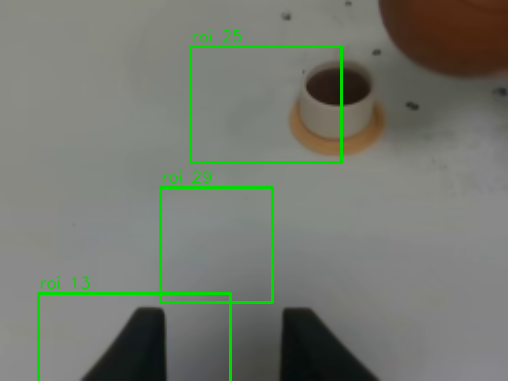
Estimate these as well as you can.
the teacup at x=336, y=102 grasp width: 53 millimetres
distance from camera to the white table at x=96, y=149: 460 millimetres
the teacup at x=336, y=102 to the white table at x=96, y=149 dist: 194 millimetres
